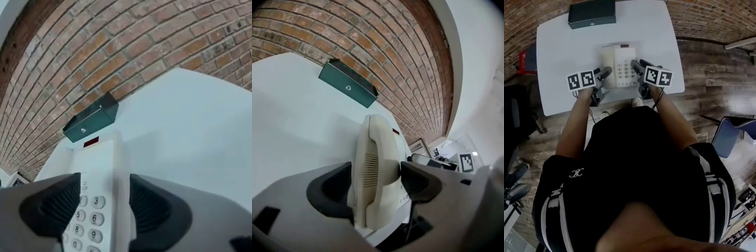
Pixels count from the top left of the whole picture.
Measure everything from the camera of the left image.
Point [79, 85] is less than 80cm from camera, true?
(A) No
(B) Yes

B

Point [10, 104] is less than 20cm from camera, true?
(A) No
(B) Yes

A

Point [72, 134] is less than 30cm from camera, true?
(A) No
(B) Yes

A

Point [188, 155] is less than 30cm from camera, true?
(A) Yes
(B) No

A

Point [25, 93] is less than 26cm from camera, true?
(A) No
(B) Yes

A

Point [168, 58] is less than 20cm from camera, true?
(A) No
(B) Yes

A

